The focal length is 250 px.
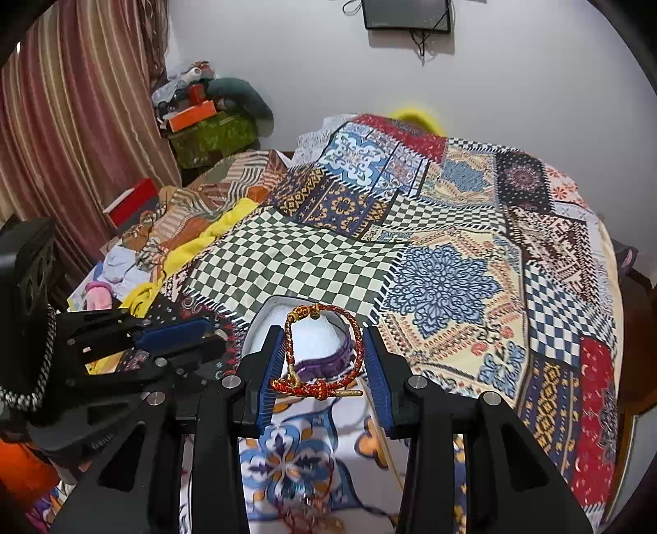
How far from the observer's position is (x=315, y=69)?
41.91 inches

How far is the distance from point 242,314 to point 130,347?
159 mm

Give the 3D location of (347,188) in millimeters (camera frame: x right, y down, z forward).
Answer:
(50, -154, 454)

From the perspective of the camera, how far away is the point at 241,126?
54.48 inches

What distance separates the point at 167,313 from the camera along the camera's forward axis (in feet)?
1.06

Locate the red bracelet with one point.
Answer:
[357, 349]

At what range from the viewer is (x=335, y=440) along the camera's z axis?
6.01 inches

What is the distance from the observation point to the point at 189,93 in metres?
1.03

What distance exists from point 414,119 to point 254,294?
1237 mm

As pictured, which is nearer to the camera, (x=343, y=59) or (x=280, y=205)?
(x=280, y=205)

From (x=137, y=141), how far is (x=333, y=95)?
1302 mm

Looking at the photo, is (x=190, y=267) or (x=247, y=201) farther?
(x=247, y=201)

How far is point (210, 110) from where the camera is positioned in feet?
3.69

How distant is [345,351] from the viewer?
0.698 feet

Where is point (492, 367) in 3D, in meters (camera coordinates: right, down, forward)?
(0.148, 0.082, 0.170)

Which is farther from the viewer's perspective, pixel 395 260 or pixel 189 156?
pixel 189 156

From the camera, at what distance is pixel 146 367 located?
113 millimetres

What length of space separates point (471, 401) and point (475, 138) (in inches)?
52.89
